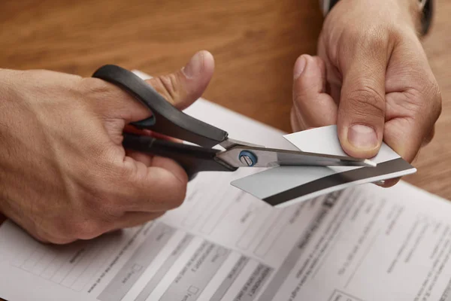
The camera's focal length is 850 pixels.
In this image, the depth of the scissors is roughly 48.7 cm.
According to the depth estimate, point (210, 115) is 59.2 cm from the camera.
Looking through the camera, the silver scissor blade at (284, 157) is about 45.4 cm away.
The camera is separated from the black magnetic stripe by 43.9 cm.
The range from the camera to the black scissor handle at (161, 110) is 49.1 cm.
